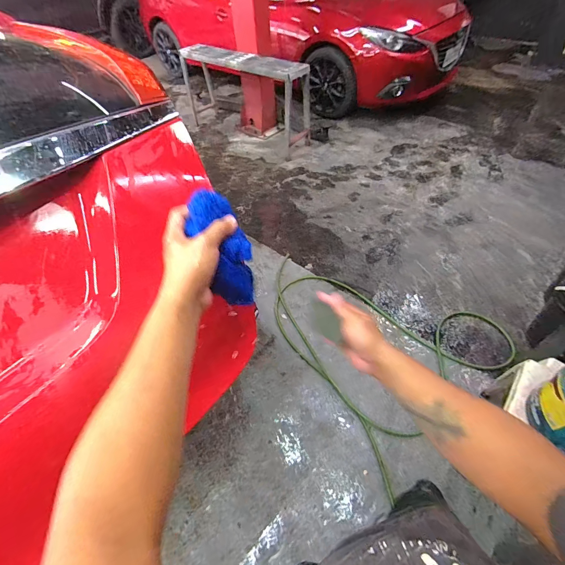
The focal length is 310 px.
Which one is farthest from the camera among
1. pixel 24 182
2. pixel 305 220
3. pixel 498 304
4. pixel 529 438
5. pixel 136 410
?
pixel 305 220

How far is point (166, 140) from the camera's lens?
585 millimetres

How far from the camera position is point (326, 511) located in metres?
1.257

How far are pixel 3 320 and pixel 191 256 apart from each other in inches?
11.24

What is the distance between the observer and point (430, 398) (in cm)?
43.6

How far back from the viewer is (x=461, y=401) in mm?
418

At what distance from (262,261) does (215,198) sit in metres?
1.729

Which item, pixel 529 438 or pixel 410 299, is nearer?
pixel 529 438

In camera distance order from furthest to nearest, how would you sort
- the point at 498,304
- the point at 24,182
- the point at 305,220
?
1. the point at 305,220
2. the point at 498,304
3. the point at 24,182

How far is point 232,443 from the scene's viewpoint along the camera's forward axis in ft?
4.608

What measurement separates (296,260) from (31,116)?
1726 mm

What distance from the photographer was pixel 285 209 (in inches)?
102.93

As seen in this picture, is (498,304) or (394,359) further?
(498,304)

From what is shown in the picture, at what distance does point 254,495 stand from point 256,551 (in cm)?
17.8

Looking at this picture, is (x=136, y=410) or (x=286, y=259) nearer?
(x=136, y=410)

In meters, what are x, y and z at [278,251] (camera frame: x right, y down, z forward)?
(-0.031, -0.218, 2.212)

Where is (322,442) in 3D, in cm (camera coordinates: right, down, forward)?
(17.8, 70.4, 138.6)

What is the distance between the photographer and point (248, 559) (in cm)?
118.6

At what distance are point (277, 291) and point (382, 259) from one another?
0.746 metres

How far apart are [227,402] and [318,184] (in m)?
1.961

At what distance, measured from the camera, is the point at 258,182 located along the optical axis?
9.245 ft

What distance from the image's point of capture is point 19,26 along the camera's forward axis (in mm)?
709

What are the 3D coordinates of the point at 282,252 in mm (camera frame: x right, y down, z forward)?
(2, -209, 2195)
